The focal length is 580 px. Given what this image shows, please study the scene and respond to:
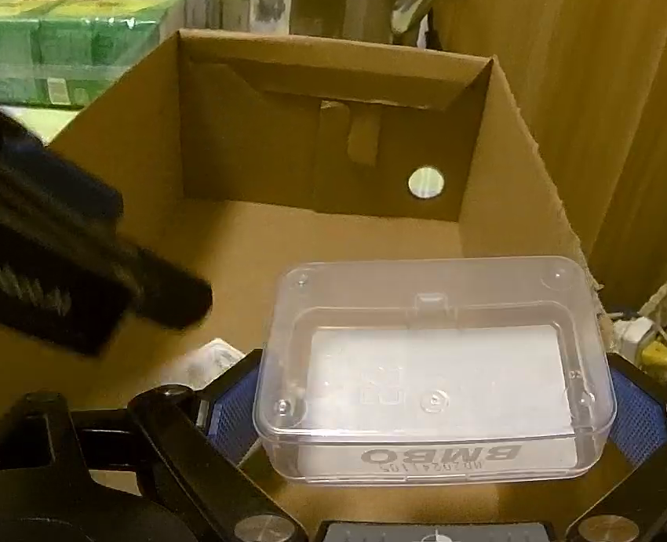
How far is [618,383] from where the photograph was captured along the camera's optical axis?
0.349 feet

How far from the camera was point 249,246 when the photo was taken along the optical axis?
0.388 metres

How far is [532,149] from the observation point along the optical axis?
24.7 cm

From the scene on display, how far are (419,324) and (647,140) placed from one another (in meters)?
0.718

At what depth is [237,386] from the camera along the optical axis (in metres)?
0.121

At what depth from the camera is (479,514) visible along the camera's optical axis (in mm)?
245

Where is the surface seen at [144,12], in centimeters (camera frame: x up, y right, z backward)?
(22.8, -18.0, -48.1)

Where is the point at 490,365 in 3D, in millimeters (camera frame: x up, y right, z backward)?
(-21, 33, -121)

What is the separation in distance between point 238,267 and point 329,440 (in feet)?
0.871

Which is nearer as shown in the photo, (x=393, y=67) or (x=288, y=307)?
(x=288, y=307)

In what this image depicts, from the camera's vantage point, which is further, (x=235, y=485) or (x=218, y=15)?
(x=218, y=15)

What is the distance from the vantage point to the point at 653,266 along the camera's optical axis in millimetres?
836

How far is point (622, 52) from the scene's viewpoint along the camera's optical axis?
62.5 cm

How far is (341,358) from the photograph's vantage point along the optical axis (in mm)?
128

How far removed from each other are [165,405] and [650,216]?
84.7 cm

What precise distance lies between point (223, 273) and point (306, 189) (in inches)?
3.50

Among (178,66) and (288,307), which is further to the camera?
(178,66)

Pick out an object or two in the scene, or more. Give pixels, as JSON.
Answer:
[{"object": "clear plastic case", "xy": [438, 369]}]
